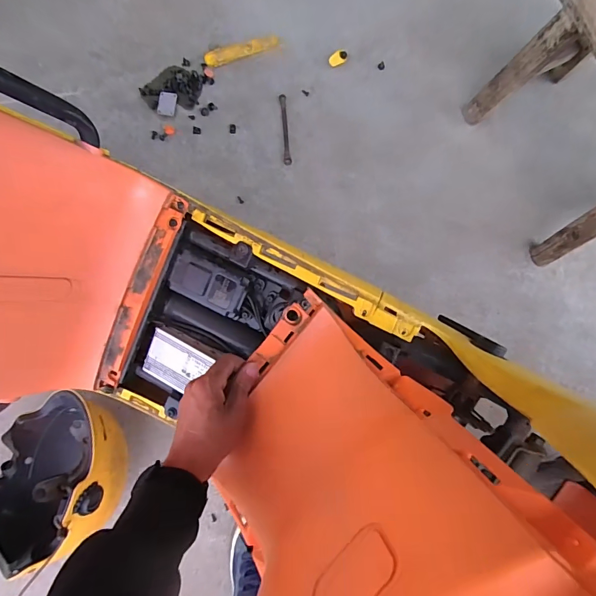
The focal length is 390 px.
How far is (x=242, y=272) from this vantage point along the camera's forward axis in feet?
1.606

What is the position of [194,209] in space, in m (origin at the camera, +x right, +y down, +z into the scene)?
(-0.126, -0.107, 0.468)

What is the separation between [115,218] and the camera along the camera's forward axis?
42.9cm

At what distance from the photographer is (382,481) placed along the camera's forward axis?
256mm

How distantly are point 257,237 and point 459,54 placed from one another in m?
0.598

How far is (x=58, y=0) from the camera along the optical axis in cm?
78.8

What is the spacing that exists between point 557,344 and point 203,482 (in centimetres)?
69.0

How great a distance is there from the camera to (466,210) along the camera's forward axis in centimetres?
76.6

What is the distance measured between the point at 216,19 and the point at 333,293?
0.677 metres

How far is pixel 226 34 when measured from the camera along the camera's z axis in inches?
30.24

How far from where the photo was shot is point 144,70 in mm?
765

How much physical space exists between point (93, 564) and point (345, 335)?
284 mm

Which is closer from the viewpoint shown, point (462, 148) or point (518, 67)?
point (518, 67)

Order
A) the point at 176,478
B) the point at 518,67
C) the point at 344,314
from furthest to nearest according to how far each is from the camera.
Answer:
1. the point at 518,67
2. the point at 344,314
3. the point at 176,478

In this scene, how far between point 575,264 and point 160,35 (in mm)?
917

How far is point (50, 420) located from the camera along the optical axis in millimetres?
646

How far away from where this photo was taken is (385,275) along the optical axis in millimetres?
721

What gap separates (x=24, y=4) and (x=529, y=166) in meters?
1.058

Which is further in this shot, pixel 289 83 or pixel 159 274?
pixel 289 83

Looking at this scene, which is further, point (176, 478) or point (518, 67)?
point (518, 67)

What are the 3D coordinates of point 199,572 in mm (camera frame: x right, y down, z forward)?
(-176, 493, 693)

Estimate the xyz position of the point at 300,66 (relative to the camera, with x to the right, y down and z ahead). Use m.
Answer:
(0.005, -0.449, 0.749)

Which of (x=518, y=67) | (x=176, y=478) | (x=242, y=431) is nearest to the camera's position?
(x=176, y=478)
